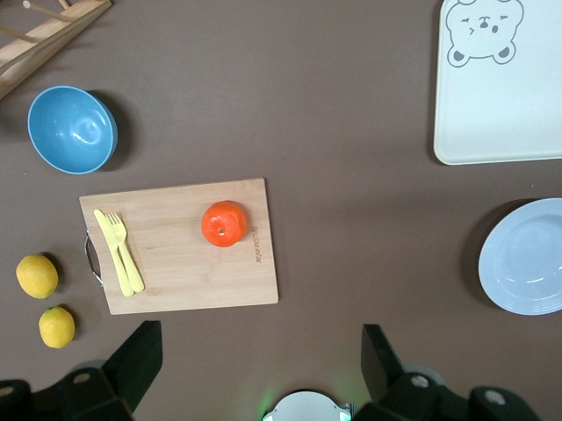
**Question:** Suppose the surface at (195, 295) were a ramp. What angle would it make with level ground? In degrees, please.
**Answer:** 1°

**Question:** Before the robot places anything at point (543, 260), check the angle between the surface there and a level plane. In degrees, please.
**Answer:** 1°

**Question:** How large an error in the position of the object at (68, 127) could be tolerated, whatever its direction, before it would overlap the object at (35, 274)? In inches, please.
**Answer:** 7.0 inches

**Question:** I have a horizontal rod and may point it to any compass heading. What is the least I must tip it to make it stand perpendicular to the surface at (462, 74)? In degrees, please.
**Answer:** 89°

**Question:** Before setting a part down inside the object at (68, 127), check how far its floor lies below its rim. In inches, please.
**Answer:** 1.5 inches

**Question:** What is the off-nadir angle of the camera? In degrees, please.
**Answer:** 15°

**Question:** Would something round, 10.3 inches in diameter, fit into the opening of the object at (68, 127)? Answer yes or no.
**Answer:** no

